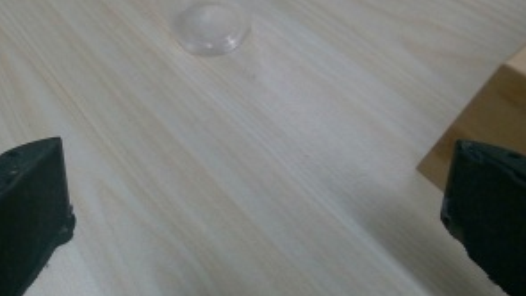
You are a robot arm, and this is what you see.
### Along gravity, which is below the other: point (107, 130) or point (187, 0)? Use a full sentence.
Of point (107, 130) and point (187, 0), point (107, 130) is lower.

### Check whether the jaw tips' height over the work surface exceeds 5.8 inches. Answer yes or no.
no

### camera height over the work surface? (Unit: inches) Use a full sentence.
The lens's height over the work surface is 6.6 inches.

